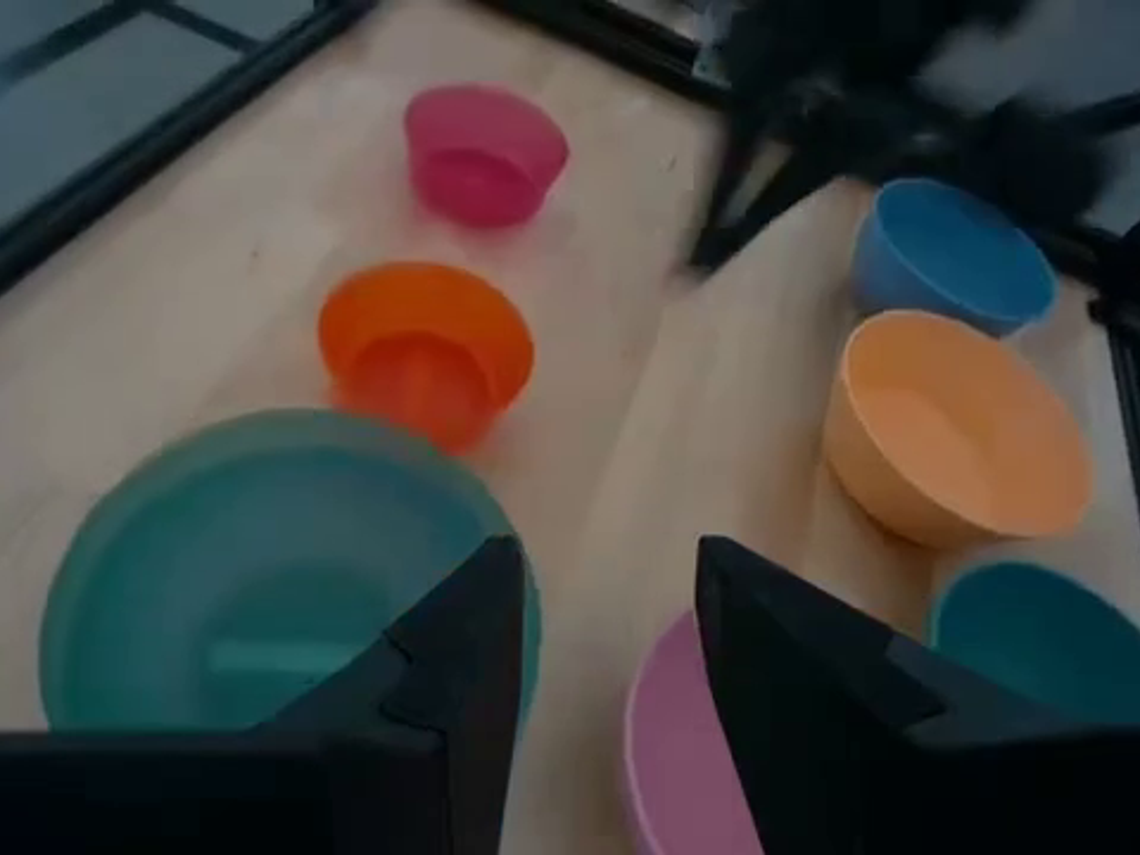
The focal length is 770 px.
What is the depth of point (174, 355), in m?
0.426
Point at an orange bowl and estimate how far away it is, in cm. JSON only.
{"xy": [955, 442], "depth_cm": 54.6}
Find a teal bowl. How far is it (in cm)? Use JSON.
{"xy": [290, 523], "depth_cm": 32.9}
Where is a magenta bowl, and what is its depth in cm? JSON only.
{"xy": [687, 806], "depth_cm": 35.5}
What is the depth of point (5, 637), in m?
0.326
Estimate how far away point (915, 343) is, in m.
0.529
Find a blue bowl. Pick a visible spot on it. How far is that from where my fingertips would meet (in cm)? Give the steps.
Where the fingertips would meet: pixel (618, 569), depth ≈ 11.0 cm
Blue bowl: pixel (951, 262), depth ≈ 62.1 cm
Forward = object depth − fingertip depth = 62.1 − 11.0 = 51.1 cm
Right of the fingertips ≈ 31.9 cm
Down from the fingertips ≈ -15.9 cm
Straight-line distance = √(forward² + right² + down²) = √(51.1² + 31.9² + (-15.9)²) = 62.3 cm
